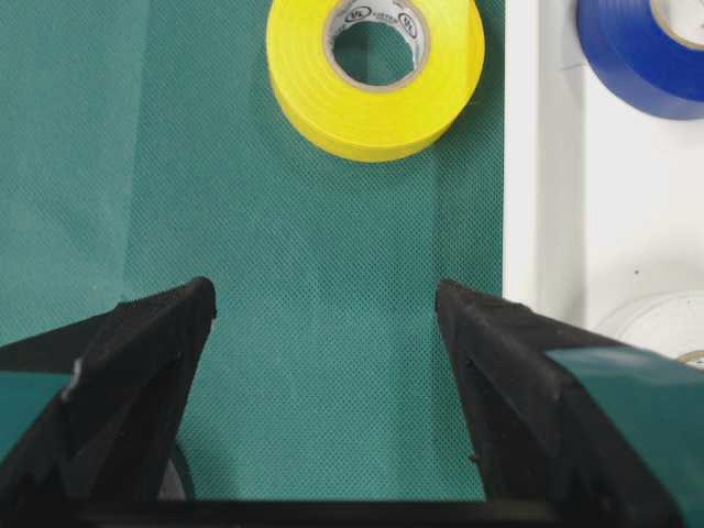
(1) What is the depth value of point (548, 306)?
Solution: It's 249 mm away.
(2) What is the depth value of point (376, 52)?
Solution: It's 260 mm away.
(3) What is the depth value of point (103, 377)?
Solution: It's 100 mm away.
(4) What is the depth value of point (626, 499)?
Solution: It's 78 mm away.
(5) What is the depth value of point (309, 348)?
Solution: It's 248 mm away.
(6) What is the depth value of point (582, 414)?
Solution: It's 86 mm away.
